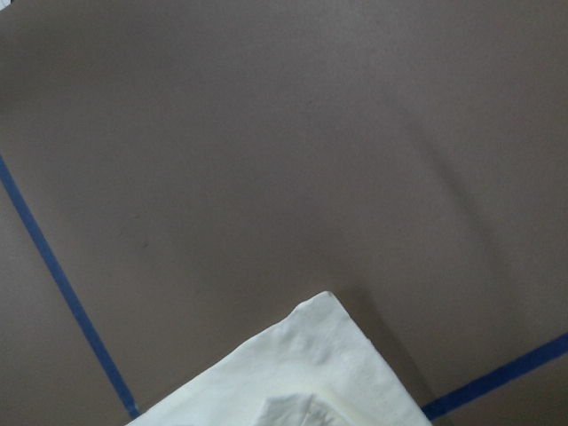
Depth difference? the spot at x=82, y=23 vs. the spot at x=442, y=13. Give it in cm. From the viewpoint, the spot at x=82, y=23 is farther than the spot at x=442, y=13 by approximately 5.6 cm.
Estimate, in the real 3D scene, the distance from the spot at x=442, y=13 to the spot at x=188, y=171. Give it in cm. The Euclidean distance from the spot at x=442, y=13 to the spot at x=188, y=171 measures 18.9 cm.
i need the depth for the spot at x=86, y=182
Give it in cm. The distance from the camera to the spot at x=86, y=182 is 30.3 cm.
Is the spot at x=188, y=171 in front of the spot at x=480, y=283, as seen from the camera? no
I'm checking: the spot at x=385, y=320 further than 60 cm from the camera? no
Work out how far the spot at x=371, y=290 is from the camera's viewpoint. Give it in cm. The distance between the camera and the spot at x=371, y=290 comes out to 25.7 cm.
